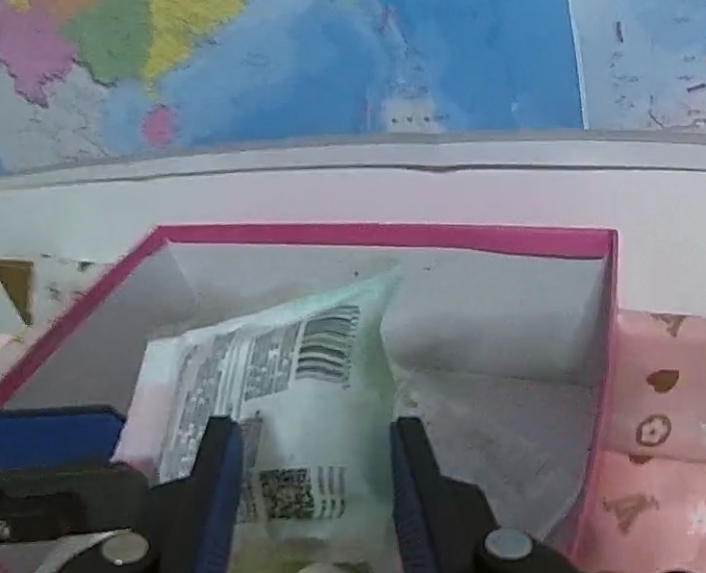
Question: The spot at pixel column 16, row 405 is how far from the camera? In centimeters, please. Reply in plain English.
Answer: Judging by eye, the spot at pixel column 16, row 405 is 29.2 cm from the camera.

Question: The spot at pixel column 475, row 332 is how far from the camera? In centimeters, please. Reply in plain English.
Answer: Judging by eye, the spot at pixel column 475, row 332 is 32.5 cm from the camera.

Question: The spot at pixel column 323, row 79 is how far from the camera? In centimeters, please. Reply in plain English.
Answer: Judging by eye, the spot at pixel column 323, row 79 is 30.7 cm from the camera.

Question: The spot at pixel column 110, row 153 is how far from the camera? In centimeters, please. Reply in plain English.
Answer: Judging by eye, the spot at pixel column 110, row 153 is 42.4 cm from the camera.

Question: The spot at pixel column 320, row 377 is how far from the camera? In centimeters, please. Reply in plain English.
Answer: Judging by eye, the spot at pixel column 320, row 377 is 12.6 cm from the camera.

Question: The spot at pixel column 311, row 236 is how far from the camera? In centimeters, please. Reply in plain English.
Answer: Judging by eye, the spot at pixel column 311, row 236 is 33.3 cm from the camera.

